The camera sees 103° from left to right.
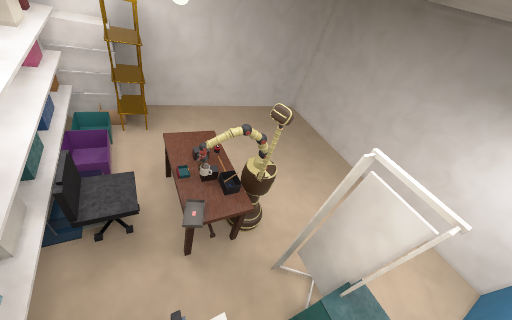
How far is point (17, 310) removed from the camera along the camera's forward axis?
1.34 meters

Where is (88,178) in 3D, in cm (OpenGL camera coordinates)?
(-181.8, -20.1, -223.6)

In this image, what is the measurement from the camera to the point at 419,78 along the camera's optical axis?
344.6 cm

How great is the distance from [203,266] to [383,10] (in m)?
5.15

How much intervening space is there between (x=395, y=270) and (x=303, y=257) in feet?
5.96

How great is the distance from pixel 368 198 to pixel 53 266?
2.94 metres

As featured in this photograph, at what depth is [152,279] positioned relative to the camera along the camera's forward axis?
2149 millimetres

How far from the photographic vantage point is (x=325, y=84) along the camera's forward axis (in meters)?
5.10

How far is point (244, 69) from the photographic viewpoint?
4746 mm

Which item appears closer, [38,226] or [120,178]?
[38,226]

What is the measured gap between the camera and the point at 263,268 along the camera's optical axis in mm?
2535

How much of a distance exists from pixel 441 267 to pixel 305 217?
7.609 ft

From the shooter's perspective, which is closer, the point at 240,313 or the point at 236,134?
the point at 236,134

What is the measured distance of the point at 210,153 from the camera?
2.66 m

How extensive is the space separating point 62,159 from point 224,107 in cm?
369.6

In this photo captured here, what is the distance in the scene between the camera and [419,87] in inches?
136.24

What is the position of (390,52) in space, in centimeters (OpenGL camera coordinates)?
(246.4, 197.0, -377.5)

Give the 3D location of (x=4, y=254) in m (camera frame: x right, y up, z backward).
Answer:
(-1.805, -0.678, -1.478)

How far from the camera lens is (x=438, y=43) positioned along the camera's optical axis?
318.6cm

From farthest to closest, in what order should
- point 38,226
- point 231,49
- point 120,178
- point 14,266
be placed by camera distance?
1. point 231,49
2. point 120,178
3. point 38,226
4. point 14,266

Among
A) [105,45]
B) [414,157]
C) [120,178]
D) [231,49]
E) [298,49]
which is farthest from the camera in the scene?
[298,49]

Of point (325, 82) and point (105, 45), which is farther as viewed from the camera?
point (325, 82)

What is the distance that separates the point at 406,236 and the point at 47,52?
4.46m
